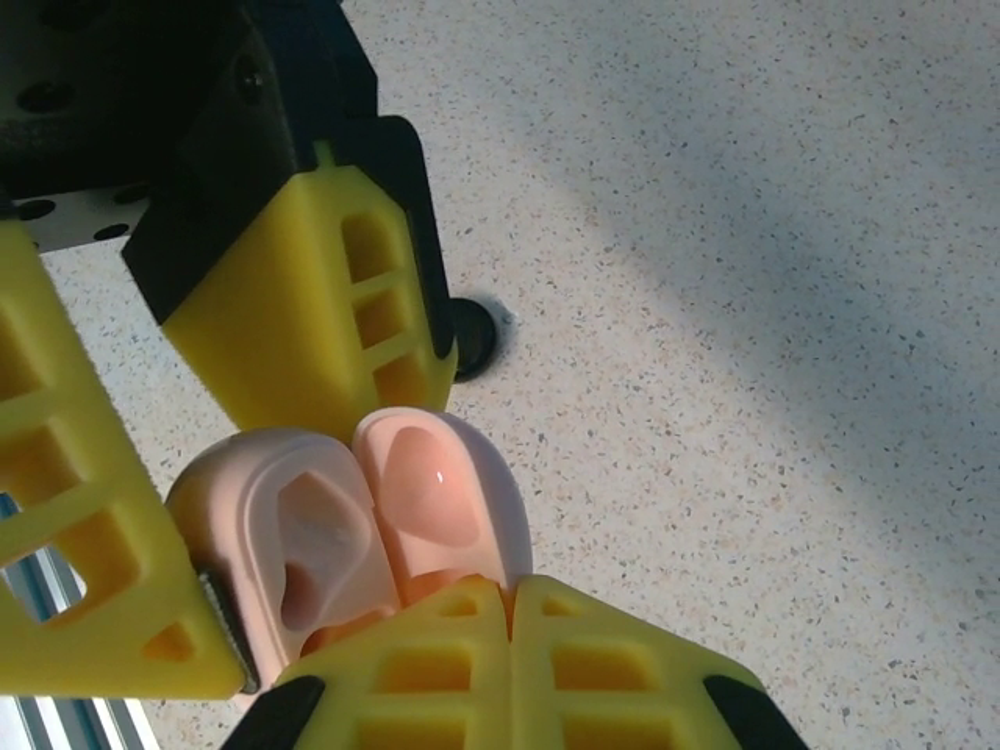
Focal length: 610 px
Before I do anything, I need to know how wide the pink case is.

Approximately 22 millimeters.

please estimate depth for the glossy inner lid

It's 87 millimeters away.

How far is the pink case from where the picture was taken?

Its depth is about 80 millimeters.

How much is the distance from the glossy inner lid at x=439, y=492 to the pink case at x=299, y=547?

I get 20 millimeters.

